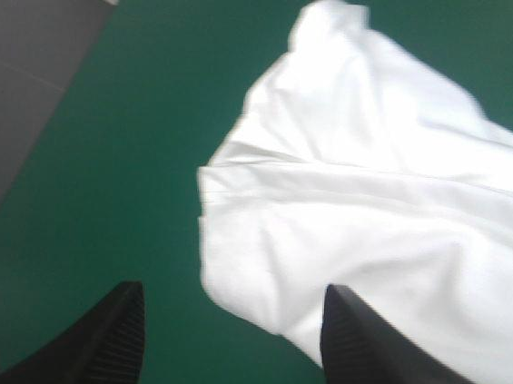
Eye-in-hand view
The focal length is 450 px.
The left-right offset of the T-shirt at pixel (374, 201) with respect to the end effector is 3.2 in to the right.
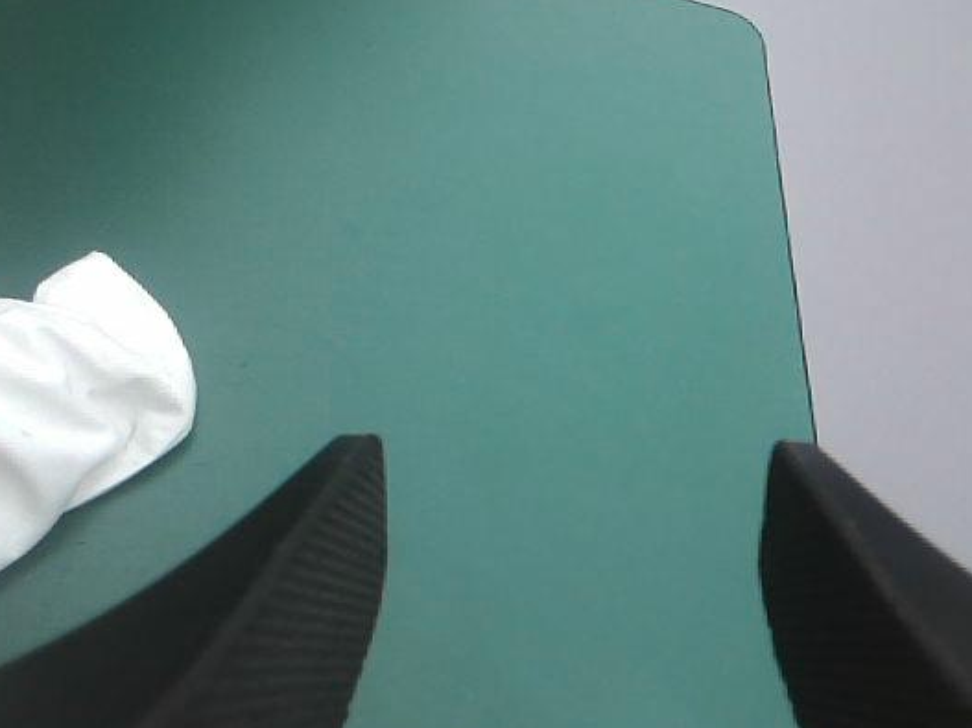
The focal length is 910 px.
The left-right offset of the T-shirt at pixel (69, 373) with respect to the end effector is 9.2 in to the left.
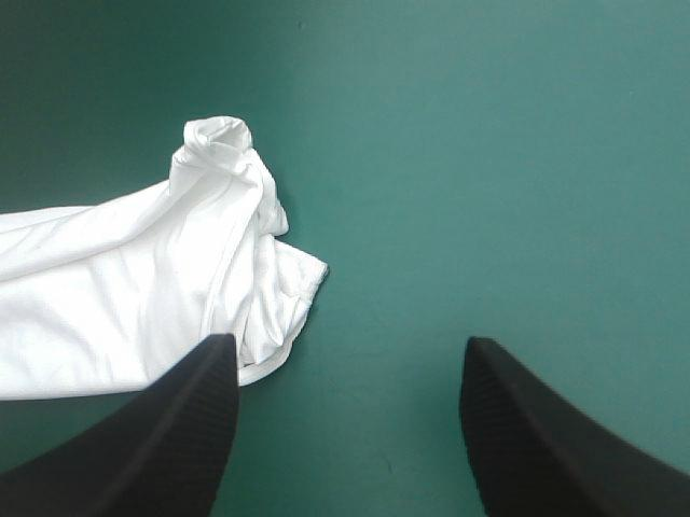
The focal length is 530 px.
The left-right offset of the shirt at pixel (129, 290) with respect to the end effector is 6.1 in to the left.
